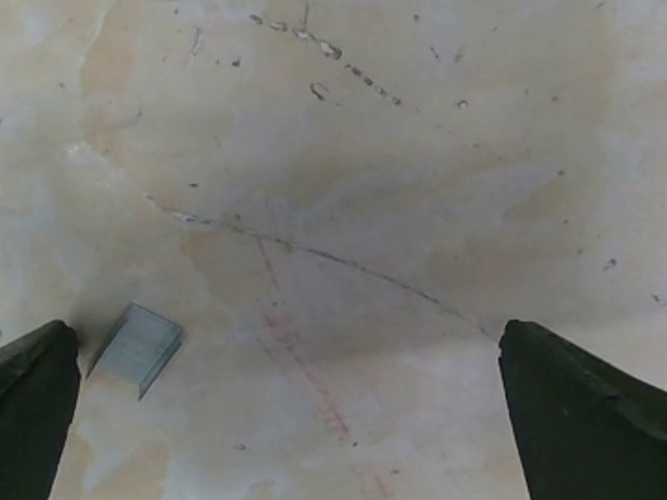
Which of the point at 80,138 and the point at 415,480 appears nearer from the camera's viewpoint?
the point at 80,138

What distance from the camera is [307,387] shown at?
16.6 centimetres

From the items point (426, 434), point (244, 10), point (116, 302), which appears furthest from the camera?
point (426, 434)

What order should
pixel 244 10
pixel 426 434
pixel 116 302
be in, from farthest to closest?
pixel 426 434 → pixel 116 302 → pixel 244 10

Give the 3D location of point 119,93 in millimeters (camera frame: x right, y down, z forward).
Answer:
(-38, -28, 129)

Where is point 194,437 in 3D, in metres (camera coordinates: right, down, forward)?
(-0.032, 0.043, 0.168)

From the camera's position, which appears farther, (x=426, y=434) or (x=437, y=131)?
(x=426, y=434)

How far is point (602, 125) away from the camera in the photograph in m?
0.148

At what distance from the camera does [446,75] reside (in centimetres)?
13.8

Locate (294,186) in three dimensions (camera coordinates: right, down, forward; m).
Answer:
(-0.008, -0.012, 0.143)

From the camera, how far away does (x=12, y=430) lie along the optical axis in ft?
0.369

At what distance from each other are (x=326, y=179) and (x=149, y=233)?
3.6 cm

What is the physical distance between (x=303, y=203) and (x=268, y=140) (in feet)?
0.049

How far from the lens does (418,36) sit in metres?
0.133

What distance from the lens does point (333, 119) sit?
13.8cm

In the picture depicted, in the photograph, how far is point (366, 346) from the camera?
0.537 feet

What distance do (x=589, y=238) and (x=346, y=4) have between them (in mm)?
75

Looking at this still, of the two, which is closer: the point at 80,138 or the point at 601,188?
the point at 80,138

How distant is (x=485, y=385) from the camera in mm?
175

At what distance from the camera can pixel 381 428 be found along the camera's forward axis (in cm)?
17.6

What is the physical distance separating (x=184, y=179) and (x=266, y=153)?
0.016m

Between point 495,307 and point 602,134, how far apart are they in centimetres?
4.4

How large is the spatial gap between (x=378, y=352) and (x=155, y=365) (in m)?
0.049
